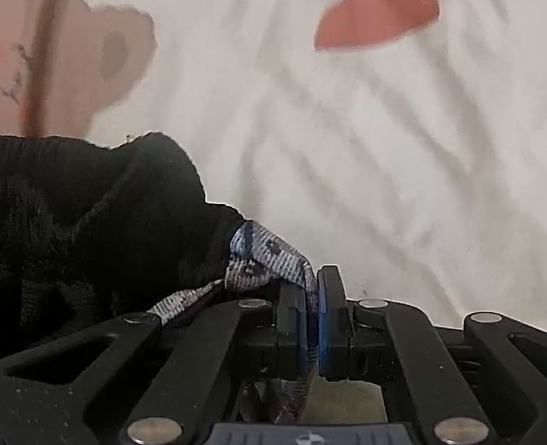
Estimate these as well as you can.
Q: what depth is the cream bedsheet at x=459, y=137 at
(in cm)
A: 23.1 cm
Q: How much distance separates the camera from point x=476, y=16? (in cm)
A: 25.3 cm
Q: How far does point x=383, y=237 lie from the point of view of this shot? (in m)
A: 0.221 m
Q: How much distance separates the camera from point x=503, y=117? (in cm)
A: 22.9 cm
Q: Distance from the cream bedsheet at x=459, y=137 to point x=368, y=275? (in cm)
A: 7.8 cm
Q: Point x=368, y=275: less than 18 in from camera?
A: Yep
